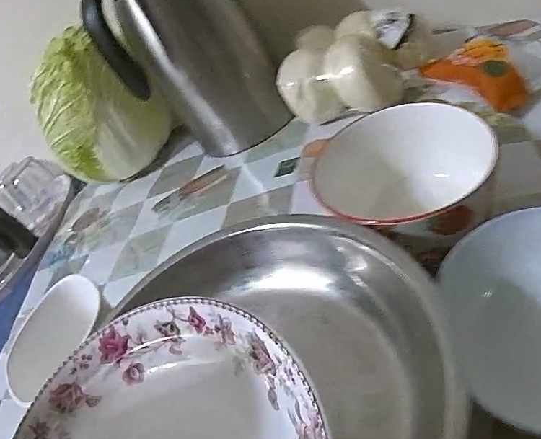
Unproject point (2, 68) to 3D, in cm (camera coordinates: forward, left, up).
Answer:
(59.4, 41.9, 27.3)

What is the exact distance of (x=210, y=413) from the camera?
0.501 feet

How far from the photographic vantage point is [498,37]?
0.428 m

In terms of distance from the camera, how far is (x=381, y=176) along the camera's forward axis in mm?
308

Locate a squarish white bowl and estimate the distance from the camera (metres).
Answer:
(52, 318), 0.349 metres

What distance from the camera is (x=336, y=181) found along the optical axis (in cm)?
28.5

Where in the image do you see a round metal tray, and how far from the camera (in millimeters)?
[341,311], 231 millimeters

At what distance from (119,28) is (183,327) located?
0.380 metres

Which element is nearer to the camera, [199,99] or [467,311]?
[467,311]

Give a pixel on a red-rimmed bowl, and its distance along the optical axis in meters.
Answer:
(409, 164), 0.303 meters

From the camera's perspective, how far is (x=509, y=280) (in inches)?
7.73

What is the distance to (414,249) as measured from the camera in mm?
233

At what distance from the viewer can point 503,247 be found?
0.641 feet

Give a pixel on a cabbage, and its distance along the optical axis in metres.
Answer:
(95, 102), 0.476 metres

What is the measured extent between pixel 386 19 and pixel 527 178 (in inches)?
8.65

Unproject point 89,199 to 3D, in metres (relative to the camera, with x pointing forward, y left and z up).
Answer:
(0.614, 0.262, 0.041)

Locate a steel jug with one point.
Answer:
(181,51)

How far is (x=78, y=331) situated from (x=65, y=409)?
189 millimetres

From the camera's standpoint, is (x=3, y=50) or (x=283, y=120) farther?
(x=3, y=50)

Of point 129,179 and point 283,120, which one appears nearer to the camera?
point 283,120

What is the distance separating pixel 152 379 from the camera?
181mm

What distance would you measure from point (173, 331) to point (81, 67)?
398 mm
